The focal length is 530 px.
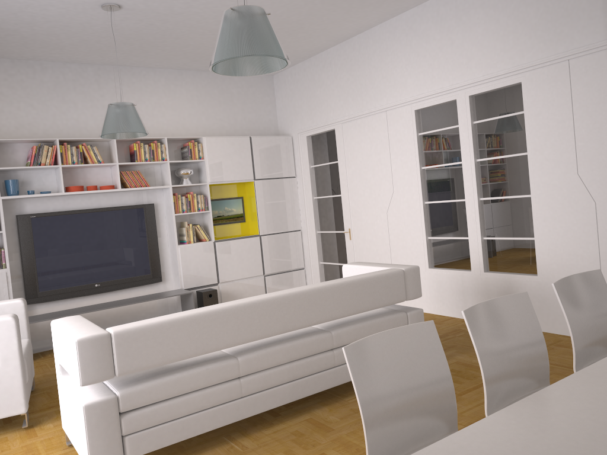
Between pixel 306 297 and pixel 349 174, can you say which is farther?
pixel 349 174

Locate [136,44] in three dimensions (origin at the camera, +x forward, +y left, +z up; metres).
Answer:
(6.26, 2.00, 2.05)

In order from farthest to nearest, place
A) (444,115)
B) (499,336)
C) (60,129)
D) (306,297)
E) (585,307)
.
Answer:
(60,129) > (444,115) > (306,297) > (585,307) > (499,336)

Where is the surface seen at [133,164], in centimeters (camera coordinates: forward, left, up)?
(693, 224, 68)

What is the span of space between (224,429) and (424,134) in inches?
155

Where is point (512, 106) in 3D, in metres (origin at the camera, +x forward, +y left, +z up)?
(5.08, -2.02, 1.07)

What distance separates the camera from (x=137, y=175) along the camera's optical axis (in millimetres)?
6862

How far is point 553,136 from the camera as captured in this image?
4.72m

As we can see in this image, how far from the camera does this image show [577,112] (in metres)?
4.53

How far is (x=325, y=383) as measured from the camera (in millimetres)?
3682

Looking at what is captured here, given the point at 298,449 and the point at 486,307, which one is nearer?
the point at 486,307

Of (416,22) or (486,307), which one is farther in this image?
(416,22)

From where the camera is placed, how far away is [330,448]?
121 inches

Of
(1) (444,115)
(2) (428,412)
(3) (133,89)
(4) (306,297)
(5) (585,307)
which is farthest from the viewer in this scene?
(3) (133,89)

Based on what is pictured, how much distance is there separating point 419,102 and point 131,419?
4.52 meters

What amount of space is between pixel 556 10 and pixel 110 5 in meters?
4.07

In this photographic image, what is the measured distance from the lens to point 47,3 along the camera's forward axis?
4.86m

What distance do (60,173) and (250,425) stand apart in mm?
4220

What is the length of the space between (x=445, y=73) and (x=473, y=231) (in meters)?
1.73

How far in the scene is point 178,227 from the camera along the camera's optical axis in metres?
7.39

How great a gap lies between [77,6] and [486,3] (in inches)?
155

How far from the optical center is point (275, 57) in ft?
10.2

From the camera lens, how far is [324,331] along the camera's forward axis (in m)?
3.75
